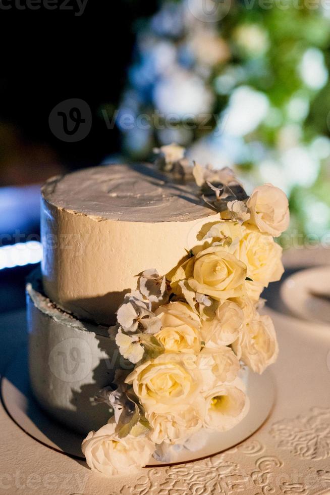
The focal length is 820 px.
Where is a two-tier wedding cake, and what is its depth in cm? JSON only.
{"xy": [150, 304], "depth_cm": 69.0}
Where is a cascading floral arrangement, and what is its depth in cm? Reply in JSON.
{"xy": [193, 329], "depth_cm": 66.9}
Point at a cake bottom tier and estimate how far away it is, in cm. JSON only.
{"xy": [68, 361], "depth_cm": 73.5}
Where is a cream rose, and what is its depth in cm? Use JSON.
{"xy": [252, 254], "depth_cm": 71.6}
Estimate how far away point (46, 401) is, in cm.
77.3
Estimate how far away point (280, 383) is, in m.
0.843
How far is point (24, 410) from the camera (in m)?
0.793
